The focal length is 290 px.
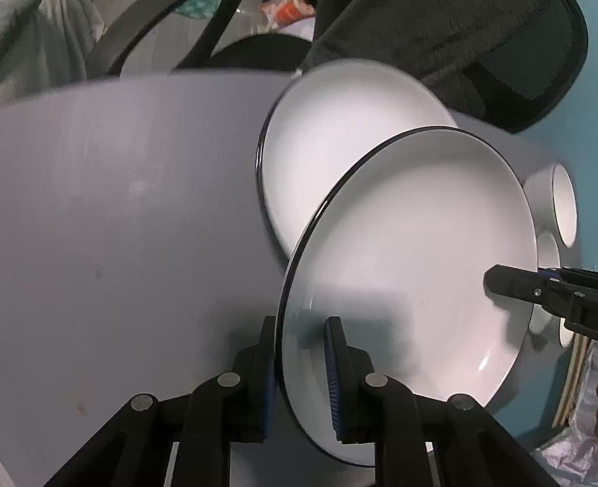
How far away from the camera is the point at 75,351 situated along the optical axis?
0.143 m

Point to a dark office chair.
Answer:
(532, 55)

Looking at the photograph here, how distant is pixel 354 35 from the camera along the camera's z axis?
1.221 ft

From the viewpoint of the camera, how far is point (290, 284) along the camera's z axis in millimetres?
102

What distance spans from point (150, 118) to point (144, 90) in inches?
1.00

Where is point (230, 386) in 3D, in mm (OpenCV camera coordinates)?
(-19, 39, 71)

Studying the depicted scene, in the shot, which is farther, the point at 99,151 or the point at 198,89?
the point at 198,89

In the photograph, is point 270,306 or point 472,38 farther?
point 472,38

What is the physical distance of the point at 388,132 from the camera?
19.8 cm

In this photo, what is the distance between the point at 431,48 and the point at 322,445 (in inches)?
19.46

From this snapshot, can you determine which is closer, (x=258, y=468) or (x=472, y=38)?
(x=258, y=468)

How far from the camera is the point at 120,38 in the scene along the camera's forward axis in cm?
20.5

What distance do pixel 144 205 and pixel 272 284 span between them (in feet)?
0.323

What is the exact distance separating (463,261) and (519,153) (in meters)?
0.287

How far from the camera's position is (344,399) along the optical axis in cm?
6.9

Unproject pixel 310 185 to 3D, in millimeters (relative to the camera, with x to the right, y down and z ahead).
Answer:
(7, -36, 178)

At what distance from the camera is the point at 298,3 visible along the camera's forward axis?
681mm

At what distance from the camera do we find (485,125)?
268mm

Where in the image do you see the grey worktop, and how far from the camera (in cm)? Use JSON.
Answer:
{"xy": [105, 224], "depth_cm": 15.5}
